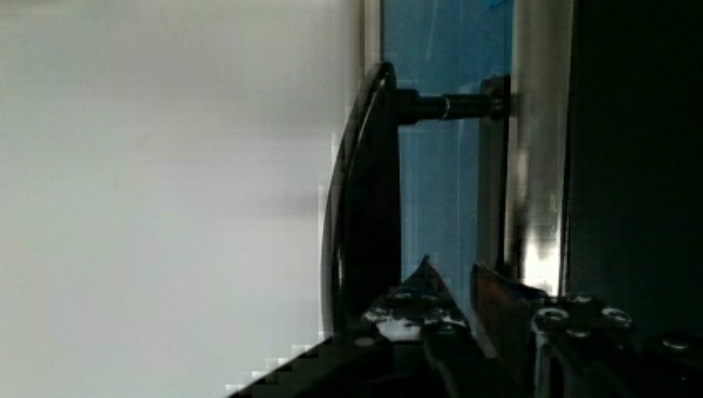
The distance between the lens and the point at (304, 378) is 3.6 in.
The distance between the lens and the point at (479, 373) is 3.3 in.
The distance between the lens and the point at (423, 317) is 4.9 in.
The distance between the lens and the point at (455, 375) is 3.3 in.
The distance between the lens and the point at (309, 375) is 3.7 in.
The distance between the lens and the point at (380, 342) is 4.3 in.
